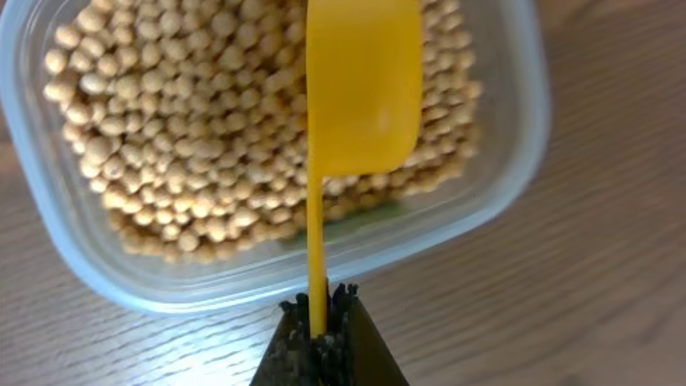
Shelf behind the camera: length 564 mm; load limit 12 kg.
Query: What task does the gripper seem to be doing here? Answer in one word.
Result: Scooping
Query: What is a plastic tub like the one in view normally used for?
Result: Storing food
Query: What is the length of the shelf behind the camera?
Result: 564 mm
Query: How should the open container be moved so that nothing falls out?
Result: Keep it level
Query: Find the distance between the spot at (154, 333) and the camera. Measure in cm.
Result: ~20.6 cm.
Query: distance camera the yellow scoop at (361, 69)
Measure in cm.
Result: ~11.1 cm.
